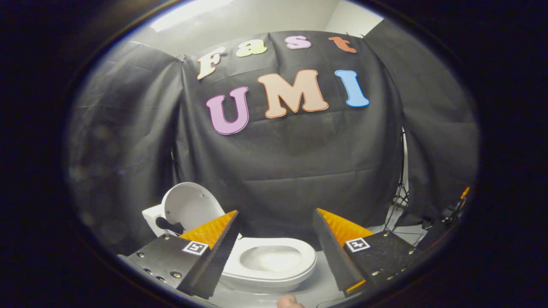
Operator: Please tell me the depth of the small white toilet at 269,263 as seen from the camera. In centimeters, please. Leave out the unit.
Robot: 44.3
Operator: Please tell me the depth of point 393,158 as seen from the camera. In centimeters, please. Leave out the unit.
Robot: 68.7
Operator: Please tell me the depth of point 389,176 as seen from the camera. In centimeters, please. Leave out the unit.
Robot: 70.2
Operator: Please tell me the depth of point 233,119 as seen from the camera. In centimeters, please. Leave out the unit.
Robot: 81.5
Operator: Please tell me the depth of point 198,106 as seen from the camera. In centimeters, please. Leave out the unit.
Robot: 84.3
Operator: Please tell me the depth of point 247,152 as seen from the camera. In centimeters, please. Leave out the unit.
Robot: 81.2
